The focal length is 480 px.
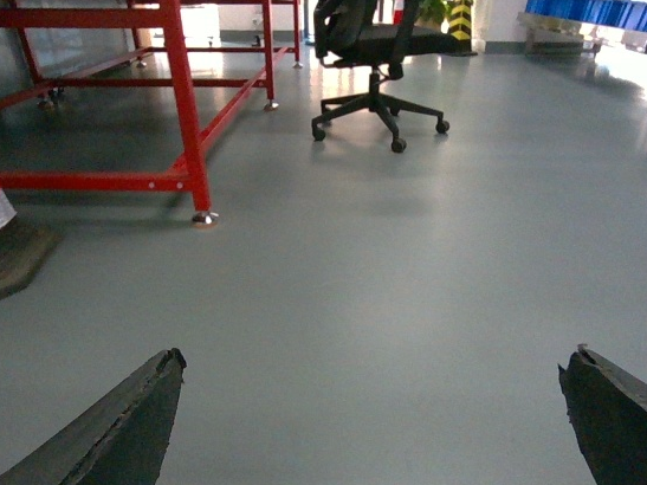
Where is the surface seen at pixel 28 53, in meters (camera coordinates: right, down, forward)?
(-1.535, -0.984, 2.500)

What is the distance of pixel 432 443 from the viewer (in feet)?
2.489

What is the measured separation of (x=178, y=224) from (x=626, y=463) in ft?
4.694

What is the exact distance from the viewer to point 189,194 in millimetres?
1610

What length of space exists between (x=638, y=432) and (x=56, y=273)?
1325mm

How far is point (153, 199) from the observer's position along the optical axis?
1.579 m

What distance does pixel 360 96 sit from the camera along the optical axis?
220.7 cm

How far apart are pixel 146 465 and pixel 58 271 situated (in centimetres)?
128.1

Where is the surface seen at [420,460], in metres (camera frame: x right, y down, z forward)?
(0.151, 0.342, 0.731)

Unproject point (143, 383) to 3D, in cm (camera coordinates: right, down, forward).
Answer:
(-3.3, 2.6, 8.7)

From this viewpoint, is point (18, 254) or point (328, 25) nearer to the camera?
point (18, 254)

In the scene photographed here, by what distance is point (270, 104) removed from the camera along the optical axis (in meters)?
2.586

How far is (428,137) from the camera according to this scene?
7.104 ft

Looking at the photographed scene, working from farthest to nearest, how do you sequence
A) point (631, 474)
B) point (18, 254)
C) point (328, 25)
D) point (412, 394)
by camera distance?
point (328, 25) → point (18, 254) → point (412, 394) → point (631, 474)

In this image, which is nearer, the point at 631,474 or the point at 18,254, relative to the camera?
the point at 631,474

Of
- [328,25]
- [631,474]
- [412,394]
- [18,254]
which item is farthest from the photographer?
[328,25]

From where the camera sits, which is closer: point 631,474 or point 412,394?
point 631,474

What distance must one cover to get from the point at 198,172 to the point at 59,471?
4.349ft

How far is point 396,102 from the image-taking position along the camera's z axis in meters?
2.190

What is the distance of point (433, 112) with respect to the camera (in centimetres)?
219.7

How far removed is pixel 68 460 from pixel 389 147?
6.721 ft

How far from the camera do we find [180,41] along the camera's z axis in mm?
1160

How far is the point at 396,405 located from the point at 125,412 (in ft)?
2.640
